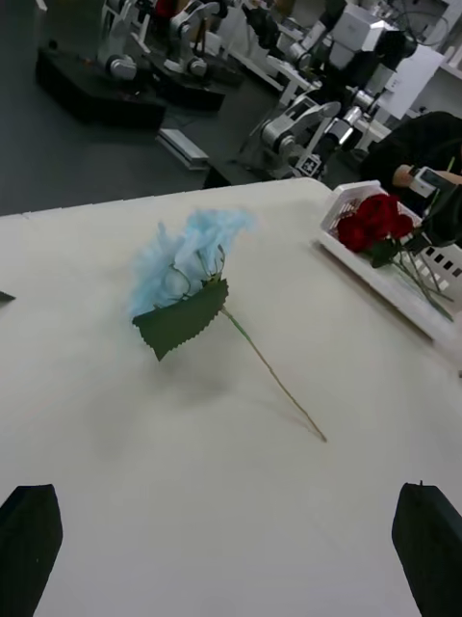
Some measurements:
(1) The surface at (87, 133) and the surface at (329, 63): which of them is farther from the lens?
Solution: The surface at (87, 133).
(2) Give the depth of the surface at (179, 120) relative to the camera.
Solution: Around 10.3 ft.
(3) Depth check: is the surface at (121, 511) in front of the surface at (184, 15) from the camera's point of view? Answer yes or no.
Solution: Yes.
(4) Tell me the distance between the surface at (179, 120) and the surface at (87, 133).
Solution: Around 3.5 ft.
